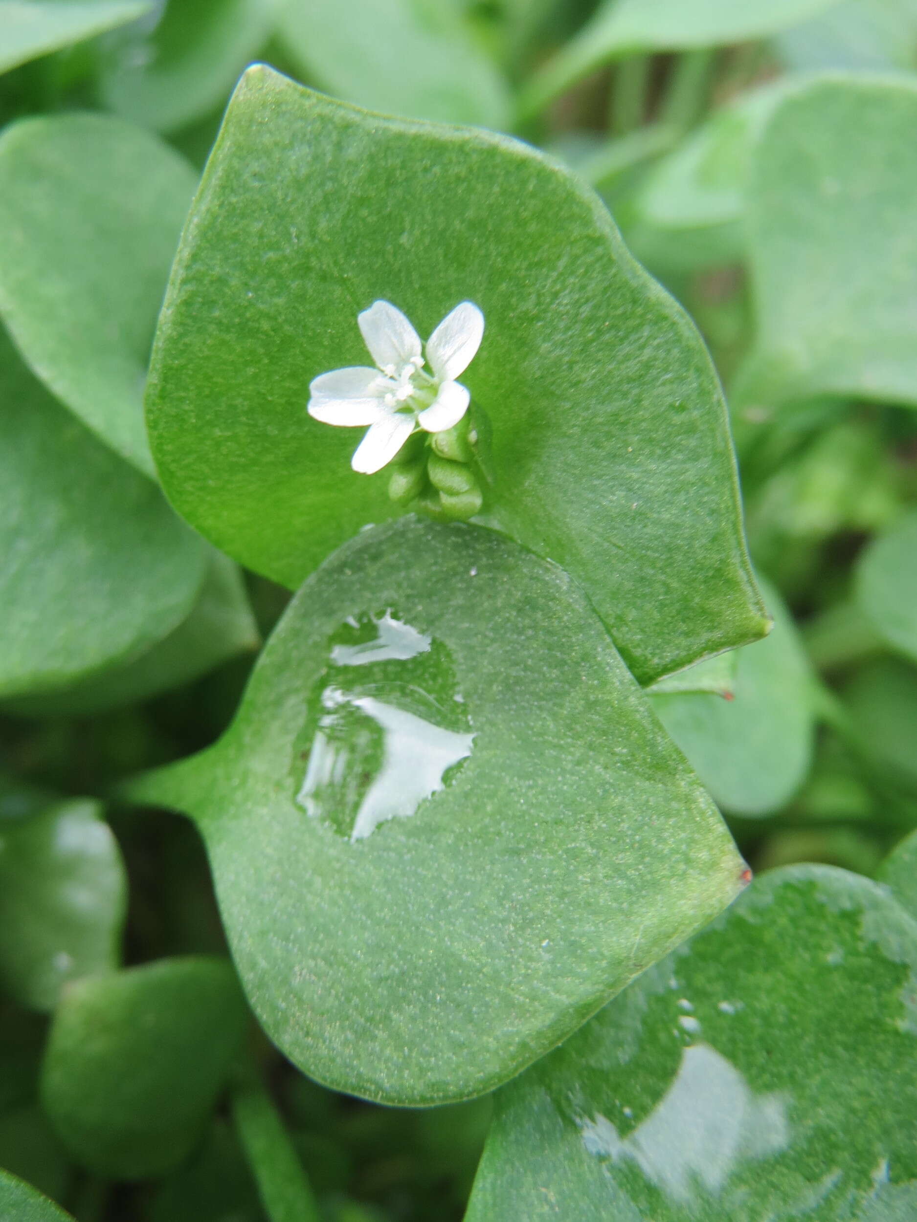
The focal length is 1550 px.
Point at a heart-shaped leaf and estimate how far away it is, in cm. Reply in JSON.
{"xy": [525, 381], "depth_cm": 7.1}
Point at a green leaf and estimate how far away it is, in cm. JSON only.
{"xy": [480, 841], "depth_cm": 7.0}
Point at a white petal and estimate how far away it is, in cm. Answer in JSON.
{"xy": [455, 341], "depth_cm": 6.9}
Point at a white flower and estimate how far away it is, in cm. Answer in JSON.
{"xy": [400, 381], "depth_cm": 7.0}
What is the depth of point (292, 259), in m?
0.069
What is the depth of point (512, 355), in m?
0.070
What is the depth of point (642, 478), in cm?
6.9
